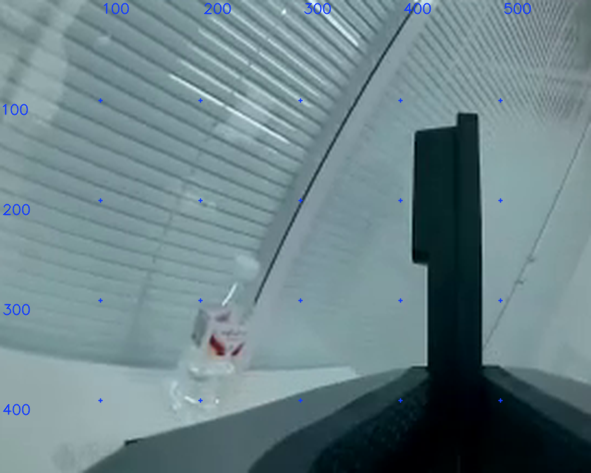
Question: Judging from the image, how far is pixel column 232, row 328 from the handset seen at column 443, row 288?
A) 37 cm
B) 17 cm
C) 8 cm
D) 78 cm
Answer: A

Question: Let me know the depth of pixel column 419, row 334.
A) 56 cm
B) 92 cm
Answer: B

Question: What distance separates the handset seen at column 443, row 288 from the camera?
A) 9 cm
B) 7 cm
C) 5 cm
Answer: A

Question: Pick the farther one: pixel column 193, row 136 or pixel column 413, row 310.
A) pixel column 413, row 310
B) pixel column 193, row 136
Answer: A

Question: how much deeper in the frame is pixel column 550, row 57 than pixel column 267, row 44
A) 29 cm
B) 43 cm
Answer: A

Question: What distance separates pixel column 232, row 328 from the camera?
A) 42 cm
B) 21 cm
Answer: A

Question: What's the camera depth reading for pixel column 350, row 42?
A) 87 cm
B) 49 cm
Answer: B

